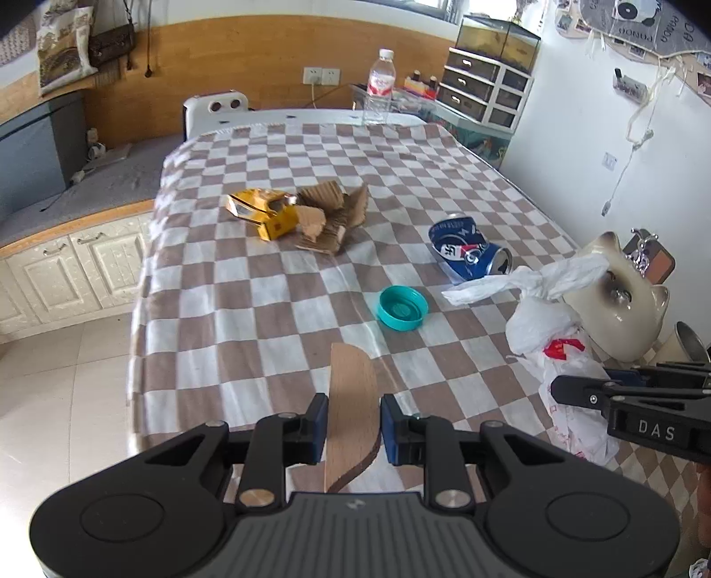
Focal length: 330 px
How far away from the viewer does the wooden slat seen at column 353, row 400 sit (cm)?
The z-distance from the camera to the wooden slat seen at column 353, row 400 is 14.9 centimeters.
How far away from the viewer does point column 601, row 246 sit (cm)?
The z-distance from the camera to point column 601, row 246 is 34.3 centimeters.
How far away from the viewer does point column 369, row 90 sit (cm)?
The z-distance from the camera to point column 369, row 90 is 63.5 centimeters.
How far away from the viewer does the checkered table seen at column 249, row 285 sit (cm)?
The z-distance from the camera to the checkered table seen at column 249, row 285 is 32.8 centimeters.
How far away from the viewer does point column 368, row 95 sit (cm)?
The z-distance from the camera to point column 368, row 95 is 64.8 centimeters.
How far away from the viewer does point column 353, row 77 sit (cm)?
The z-distance from the camera to point column 353, row 77 is 123.7 centimeters.
